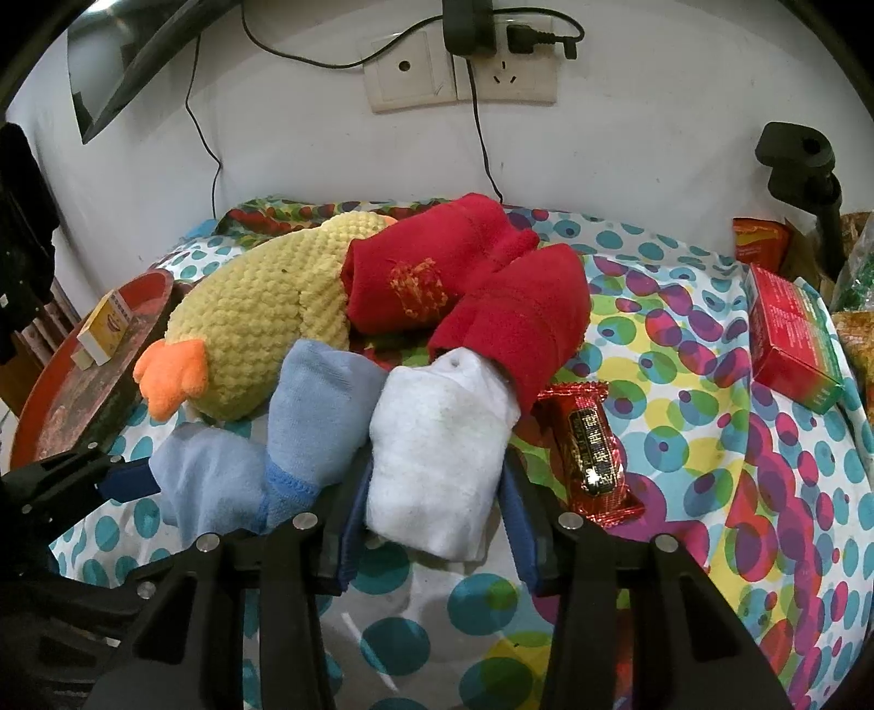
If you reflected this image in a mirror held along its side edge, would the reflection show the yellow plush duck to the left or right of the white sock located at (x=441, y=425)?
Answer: Right
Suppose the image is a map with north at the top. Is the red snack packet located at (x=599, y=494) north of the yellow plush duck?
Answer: No
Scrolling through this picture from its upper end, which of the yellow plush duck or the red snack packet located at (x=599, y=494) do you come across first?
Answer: The yellow plush duck
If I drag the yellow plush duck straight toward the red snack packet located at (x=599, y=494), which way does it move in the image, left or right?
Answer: Right
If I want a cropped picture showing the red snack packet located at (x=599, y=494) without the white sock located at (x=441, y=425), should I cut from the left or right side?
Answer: Left
